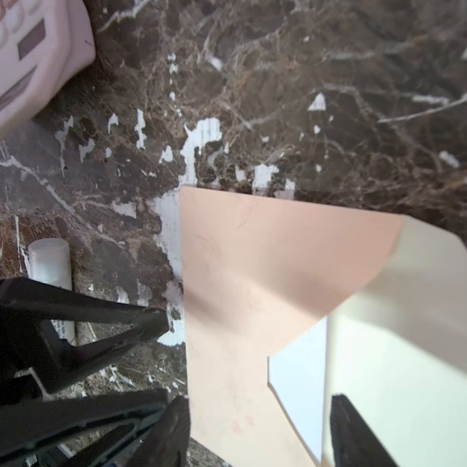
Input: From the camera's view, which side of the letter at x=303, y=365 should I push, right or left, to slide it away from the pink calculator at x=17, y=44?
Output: left
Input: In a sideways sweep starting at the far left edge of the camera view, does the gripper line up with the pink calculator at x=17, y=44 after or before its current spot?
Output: before
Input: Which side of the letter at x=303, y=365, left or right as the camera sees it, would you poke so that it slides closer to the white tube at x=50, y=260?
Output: right
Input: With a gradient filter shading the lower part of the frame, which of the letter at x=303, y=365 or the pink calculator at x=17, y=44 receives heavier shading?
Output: the letter
